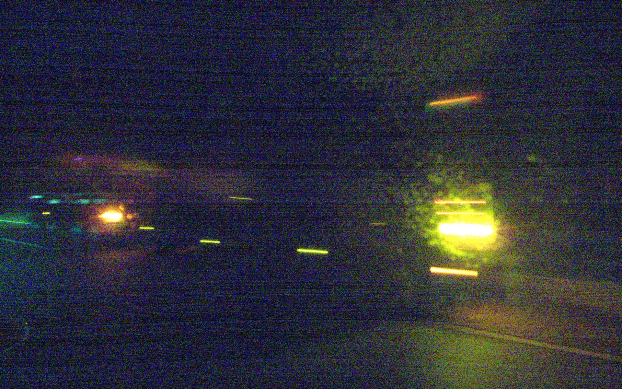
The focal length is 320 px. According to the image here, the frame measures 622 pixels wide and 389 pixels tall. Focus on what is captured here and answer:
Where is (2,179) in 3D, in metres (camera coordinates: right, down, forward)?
(-50.62, -3.36, 52.10)

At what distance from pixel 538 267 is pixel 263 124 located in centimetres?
743

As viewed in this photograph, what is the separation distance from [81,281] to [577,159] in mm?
16571

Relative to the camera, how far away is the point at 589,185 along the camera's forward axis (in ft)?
36.1

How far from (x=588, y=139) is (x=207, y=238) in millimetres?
16842

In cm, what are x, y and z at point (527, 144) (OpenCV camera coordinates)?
(890, -223, 1311)

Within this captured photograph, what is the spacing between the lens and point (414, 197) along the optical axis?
4908 millimetres

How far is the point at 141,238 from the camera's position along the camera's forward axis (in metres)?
12.7

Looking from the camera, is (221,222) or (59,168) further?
(59,168)

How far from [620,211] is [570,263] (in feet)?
15.6

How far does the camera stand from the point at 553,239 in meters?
9.45

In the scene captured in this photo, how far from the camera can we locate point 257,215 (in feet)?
22.3

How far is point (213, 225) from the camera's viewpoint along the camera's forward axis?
8.87 m

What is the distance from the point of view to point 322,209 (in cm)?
588

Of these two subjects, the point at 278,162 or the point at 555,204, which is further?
the point at 555,204

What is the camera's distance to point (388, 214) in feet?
16.4

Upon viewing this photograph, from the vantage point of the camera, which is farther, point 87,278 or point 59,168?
point 59,168

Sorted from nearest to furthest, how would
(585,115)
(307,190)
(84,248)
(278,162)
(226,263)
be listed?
(307,190)
(278,162)
(226,263)
(84,248)
(585,115)

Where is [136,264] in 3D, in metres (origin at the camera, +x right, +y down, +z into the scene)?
(-4.38, 1.53, 7.97)

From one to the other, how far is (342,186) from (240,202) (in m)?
2.72

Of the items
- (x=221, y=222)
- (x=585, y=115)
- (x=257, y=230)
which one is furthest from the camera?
(x=585, y=115)

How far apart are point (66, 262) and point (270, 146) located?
6271 mm

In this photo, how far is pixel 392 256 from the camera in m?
5.27
